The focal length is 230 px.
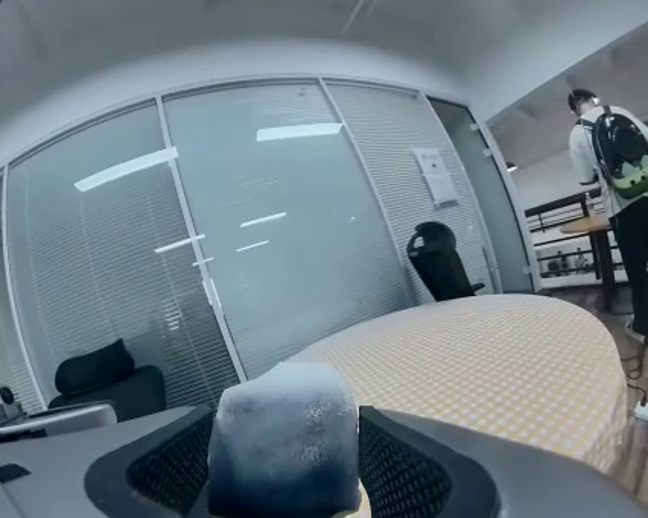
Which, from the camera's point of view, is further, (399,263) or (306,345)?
(399,263)

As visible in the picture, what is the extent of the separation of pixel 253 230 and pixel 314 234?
0.32 meters

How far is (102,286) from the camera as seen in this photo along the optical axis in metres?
0.78

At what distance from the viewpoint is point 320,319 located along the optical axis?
3.779 ft

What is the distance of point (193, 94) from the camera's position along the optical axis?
3.758ft

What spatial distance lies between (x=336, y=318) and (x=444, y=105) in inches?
100.75

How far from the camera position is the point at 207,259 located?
1.00 metres

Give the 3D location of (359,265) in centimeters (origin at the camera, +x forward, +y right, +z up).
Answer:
(130.3, 20.1, -3.2)

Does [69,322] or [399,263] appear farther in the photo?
[399,263]

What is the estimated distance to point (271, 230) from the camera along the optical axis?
1.15 m

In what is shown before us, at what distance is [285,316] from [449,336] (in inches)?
28.79

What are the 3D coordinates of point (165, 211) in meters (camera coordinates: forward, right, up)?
(0.964, -0.760, 0.257)

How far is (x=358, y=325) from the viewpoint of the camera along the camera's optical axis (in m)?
1.08

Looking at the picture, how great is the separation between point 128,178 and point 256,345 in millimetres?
1095

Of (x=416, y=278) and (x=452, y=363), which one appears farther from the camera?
(x=416, y=278)

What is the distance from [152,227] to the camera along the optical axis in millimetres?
929

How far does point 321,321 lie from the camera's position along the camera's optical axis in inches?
45.42
